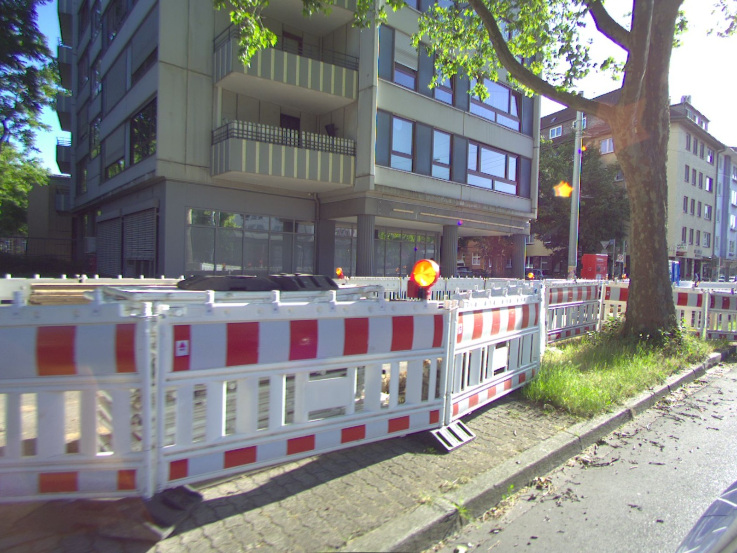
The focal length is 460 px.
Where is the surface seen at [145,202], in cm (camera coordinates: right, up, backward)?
(-705, 224, -1441)

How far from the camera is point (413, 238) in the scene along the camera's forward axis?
20509 mm

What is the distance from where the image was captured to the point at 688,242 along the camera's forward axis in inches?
1540

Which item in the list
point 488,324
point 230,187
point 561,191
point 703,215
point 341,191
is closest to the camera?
point 488,324

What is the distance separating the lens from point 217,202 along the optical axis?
14532 mm

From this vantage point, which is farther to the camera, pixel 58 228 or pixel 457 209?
pixel 58 228

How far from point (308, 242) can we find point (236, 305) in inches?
562

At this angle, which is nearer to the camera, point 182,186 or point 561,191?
point 182,186

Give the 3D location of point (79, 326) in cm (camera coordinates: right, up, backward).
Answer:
(-151, -25, -238)

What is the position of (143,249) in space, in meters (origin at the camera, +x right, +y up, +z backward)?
(-7.31, 0.85, -14.83)

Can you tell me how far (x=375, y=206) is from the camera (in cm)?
1512

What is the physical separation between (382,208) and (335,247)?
115 inches

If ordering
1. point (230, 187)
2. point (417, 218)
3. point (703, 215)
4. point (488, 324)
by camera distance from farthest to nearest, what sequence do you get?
1. point (703, 215)
2. point (417, 218)
3. point (230, 187)
4. point (488, 324)

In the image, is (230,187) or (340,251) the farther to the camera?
(340,251)

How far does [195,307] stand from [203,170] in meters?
12.7

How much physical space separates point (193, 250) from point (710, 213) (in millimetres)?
51612

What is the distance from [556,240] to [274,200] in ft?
102

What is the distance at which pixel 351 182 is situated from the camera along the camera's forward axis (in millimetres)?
15112

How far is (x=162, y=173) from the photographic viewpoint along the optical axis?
43.8 ft

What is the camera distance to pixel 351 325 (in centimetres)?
1005

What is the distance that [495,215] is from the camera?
19.6m

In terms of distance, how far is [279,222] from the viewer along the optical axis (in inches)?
629

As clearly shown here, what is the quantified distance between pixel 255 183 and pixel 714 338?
12.9 meters
